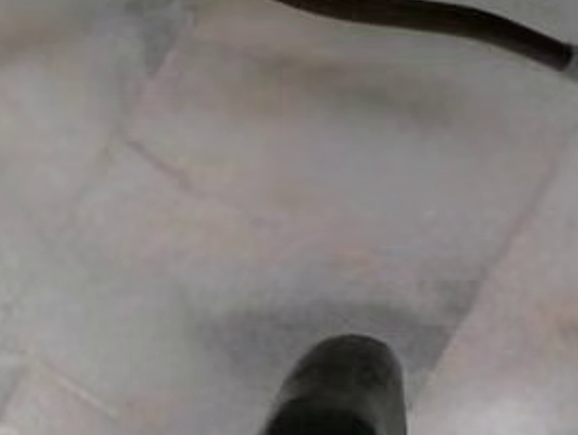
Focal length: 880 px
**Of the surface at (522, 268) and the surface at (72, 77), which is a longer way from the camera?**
the surface at (72, 77)

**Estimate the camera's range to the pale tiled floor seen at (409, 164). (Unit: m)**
0.698 metres

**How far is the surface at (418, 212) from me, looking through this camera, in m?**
0.686 metres

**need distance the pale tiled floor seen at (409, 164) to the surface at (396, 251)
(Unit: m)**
0.072 metres

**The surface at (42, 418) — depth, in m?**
0.687 metres

